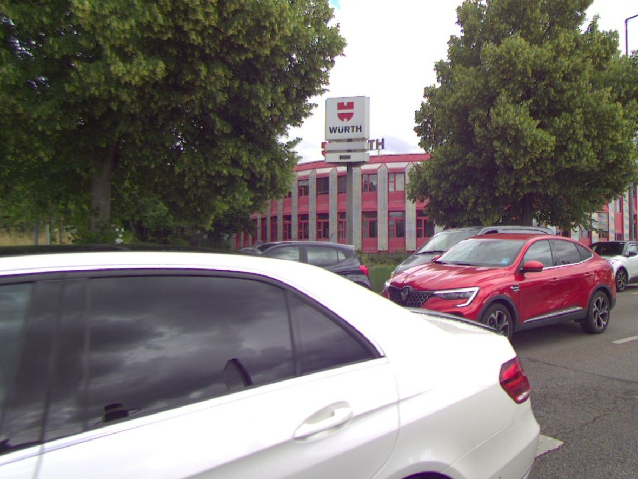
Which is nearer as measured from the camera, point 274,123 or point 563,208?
point 274,123

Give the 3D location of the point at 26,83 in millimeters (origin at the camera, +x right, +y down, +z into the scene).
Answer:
(-5589, -2901, 10904)

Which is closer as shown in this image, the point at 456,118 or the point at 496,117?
the point at 496,117

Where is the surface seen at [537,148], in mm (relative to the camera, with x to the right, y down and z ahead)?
(6366, -2559, 15003)

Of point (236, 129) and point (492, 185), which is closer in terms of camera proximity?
point (236, 129)

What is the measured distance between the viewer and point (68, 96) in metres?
10.8

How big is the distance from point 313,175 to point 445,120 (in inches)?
964

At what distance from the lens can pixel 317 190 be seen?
4338cm

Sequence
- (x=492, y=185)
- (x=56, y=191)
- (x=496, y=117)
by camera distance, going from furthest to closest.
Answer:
(x=492, y=185), (x=496, y=117), (x=56, y=191)

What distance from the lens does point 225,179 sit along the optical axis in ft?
39.9

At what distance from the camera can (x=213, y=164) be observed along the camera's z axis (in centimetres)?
1157

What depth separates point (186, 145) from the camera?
38.4ft

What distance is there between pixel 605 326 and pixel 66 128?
11.7 metres

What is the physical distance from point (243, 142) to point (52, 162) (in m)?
4.19

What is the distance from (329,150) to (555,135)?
14.4 m

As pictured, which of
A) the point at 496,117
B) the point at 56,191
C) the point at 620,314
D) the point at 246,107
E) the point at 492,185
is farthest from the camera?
the point at 492,185

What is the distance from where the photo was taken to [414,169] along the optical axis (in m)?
21.2

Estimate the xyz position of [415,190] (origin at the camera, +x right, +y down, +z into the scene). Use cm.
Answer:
(376, -182, 2048)

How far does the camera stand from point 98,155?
39.6ft

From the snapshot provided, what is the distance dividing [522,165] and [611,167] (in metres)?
4.10

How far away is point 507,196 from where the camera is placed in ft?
64.3

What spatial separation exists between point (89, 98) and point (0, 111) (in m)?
1.59

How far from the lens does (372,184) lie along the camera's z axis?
43.2 metres
